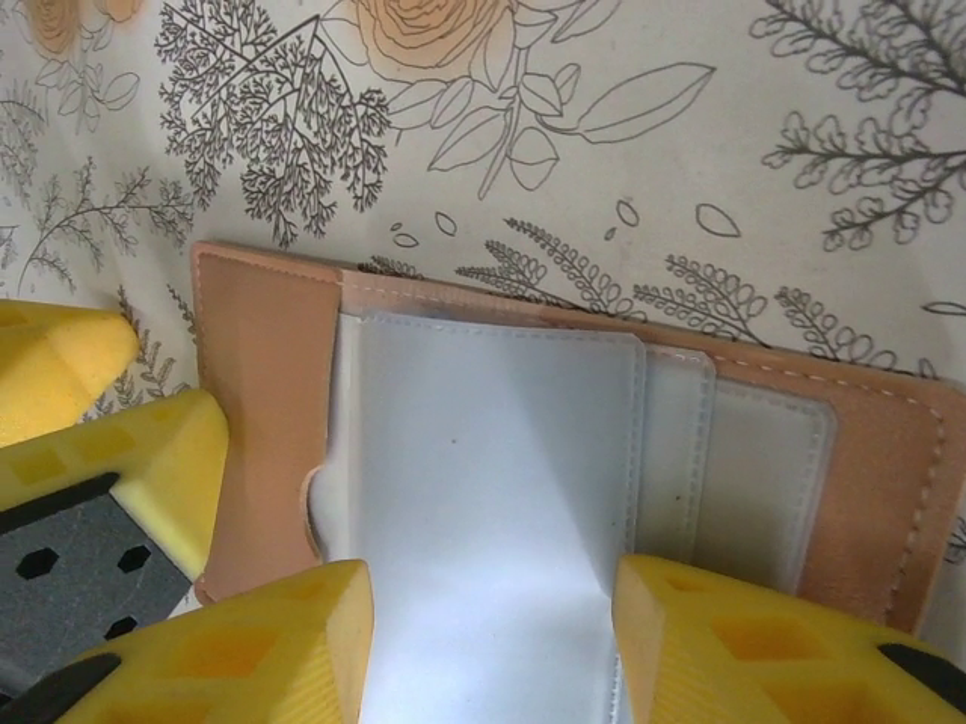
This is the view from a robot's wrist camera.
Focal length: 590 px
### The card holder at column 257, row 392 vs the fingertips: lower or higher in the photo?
Higher.

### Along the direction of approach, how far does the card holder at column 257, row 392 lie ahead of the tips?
5.4 cm.

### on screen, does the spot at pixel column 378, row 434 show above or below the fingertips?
Above.

